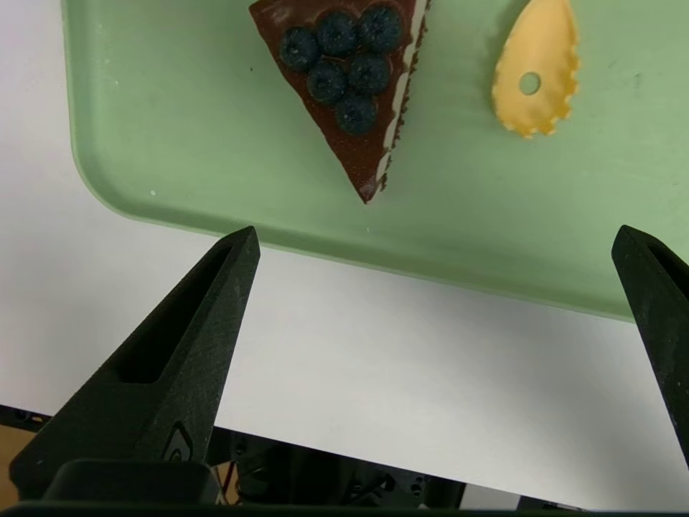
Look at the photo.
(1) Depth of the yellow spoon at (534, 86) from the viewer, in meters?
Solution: Roughly 0.208 m from the viewpoint.
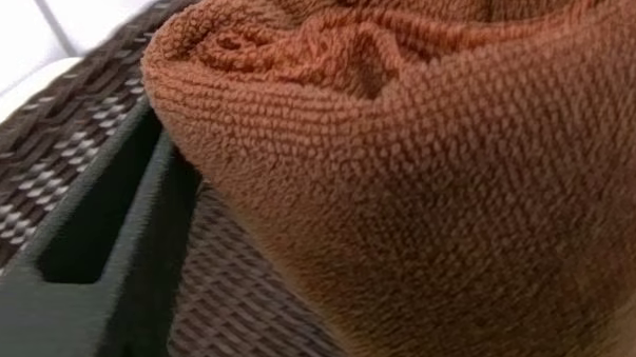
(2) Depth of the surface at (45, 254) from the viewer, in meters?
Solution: Roughly 0.083 m from the viewpoint.
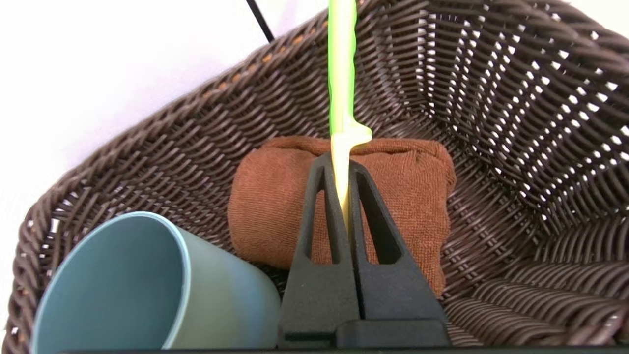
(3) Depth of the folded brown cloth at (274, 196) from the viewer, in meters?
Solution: Roughly 0.174 m from the viewpoint.
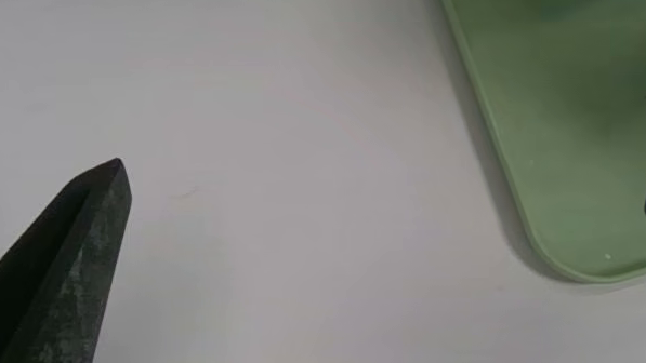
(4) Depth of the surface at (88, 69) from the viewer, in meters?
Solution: Roughly 0.352 m from the viewpoint.
